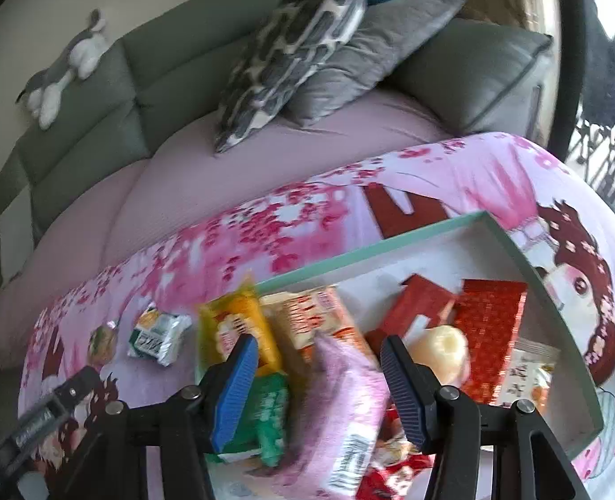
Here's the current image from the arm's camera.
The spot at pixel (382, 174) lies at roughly 32.7 centimeters from the camera.
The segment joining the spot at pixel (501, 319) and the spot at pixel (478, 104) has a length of 36.0 centimeters.
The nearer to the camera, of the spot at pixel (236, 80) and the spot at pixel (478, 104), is the spot at pixel (478, 104).
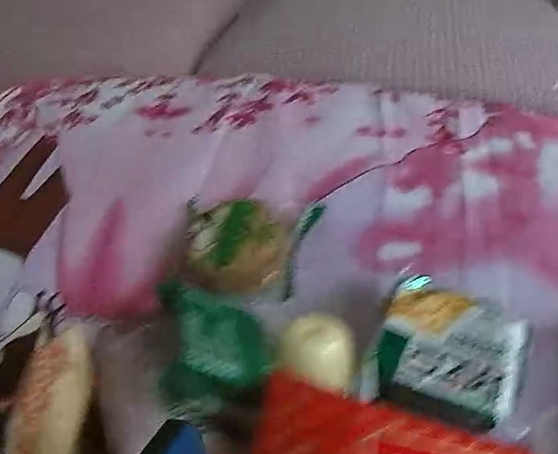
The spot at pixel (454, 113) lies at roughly 31.6 centimeters from the camera.
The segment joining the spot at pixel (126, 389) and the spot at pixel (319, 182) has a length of 15.9 centimeters.
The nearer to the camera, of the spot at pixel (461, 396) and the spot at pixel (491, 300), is the spot at pixel (461, 396).
